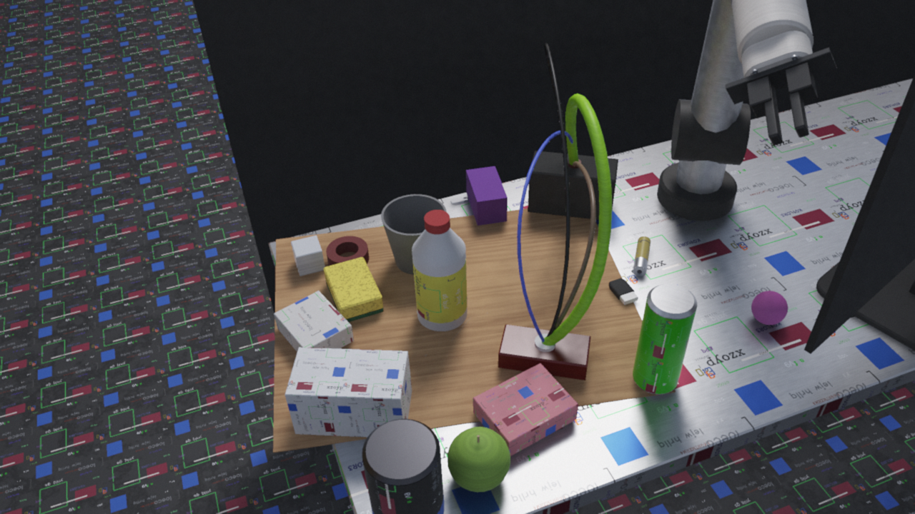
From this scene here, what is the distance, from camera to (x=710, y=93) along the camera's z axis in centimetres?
102.7

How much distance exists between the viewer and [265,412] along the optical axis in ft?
6.184

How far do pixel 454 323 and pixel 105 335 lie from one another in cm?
144.3

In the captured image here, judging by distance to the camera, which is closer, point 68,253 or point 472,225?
point 472,225

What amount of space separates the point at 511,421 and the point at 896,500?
1241 millimetres

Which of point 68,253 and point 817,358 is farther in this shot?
point 68,253

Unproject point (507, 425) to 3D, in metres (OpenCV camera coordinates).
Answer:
(0.055, 0.182, 0.852)

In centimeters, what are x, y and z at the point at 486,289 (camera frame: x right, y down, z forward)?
(3.9, 4.3, 105.1)

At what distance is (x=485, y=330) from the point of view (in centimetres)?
99.6

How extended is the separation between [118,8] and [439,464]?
11.646ft

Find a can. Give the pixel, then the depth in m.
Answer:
(404, 469), 0.721 m

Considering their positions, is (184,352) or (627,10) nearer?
(627,10)

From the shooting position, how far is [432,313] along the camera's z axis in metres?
0.977

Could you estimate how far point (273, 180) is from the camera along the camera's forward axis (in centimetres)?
140.2

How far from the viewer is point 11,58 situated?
3295 mm

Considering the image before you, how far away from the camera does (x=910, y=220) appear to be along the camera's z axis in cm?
82.9

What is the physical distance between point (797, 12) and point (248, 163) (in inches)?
36.93

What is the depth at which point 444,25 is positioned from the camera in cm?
133.5

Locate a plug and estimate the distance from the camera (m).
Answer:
(622, 290), 1.028 m
